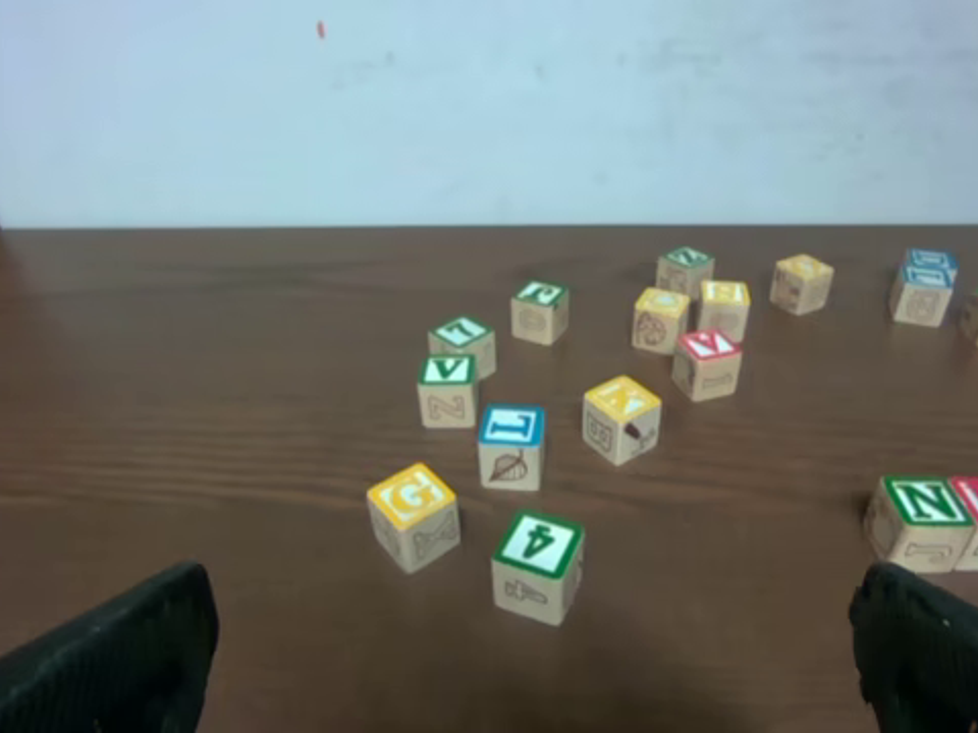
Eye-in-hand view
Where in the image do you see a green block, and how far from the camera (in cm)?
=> [540, 565], 26.1cm
